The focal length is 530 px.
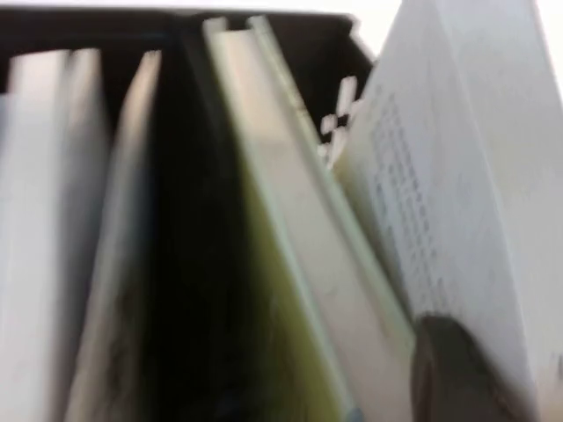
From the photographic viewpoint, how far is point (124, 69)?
0.789 ft

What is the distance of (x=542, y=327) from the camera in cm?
8.4

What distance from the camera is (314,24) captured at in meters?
0.272

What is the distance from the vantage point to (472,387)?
8.0 centimetres

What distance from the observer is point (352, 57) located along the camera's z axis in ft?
0.942

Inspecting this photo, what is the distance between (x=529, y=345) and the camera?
0.084m

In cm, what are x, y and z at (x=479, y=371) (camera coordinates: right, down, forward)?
(3.2, 2.4, 8.5)

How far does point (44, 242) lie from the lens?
0.413ft

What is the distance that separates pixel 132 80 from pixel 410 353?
182mm

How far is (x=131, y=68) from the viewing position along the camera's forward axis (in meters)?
0.241

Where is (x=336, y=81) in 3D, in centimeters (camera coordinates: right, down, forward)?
(3.2, -7.6, 29.5)

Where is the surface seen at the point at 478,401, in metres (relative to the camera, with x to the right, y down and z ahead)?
(0.028, 0.026, 0.076)

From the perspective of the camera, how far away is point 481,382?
0.267ft
